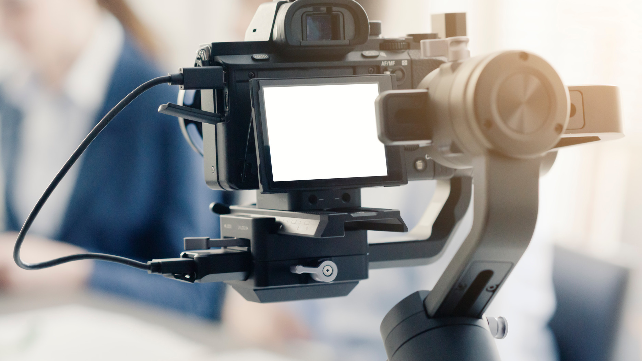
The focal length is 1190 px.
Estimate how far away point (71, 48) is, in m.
2.183
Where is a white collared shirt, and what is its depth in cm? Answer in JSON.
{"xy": [59, 125], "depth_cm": 227.3}
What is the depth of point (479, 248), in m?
0.676
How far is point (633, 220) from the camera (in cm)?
197.0
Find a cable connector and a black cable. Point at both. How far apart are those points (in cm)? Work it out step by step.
Cable connector: at (199, 78), depth ≈ 71.1 cm
Black cable: at (65, 170), depth ≈ 71.4 cm
Difference in the image plane ≈ 9.7 cm
Depth difference = 71.4 - 71.1 = 0.3 cm
Distance = √(difference in the image plane² + depth difference²) = √(9.7² + 0.3²) = 9.7 cm
